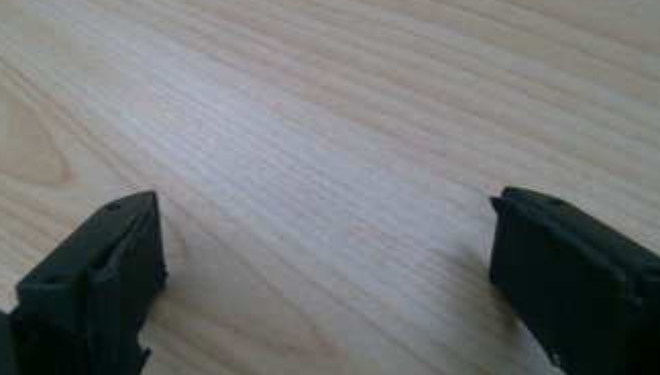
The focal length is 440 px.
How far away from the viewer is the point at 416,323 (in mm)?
100

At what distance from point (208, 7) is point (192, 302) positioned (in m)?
0.099

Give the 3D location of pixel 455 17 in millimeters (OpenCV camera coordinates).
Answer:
(41, -56, 150)

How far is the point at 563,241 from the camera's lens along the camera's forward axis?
73mm

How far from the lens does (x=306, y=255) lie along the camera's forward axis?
10.6cm

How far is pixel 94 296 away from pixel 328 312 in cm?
5.3

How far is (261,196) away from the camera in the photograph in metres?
0.112

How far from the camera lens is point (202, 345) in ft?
0.307

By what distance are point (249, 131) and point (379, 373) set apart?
0.228ft

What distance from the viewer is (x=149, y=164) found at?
0.114 meters

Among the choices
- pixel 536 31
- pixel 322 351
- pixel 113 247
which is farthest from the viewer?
pixel 536 31

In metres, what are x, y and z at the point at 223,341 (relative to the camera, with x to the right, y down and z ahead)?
(-0.023, 0.033, 0.094)

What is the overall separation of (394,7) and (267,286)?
10.3cm

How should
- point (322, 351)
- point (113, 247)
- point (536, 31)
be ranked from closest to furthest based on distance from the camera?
1. point (113, 247)
2. point (322, 351)
3. point (536, 31)

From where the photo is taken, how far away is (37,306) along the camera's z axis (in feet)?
0.182

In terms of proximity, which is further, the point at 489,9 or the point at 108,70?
the point at 489,9

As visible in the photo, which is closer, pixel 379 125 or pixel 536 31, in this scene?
pixel 379 125

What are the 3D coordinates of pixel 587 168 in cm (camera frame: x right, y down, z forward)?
(6.8, -0.5, 12.4)

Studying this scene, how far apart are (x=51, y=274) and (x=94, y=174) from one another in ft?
0.199

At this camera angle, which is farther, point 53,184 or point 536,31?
point 536,31

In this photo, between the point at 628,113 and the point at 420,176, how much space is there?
6.7 cm

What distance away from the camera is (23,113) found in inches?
4.67

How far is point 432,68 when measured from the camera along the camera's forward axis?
138mm
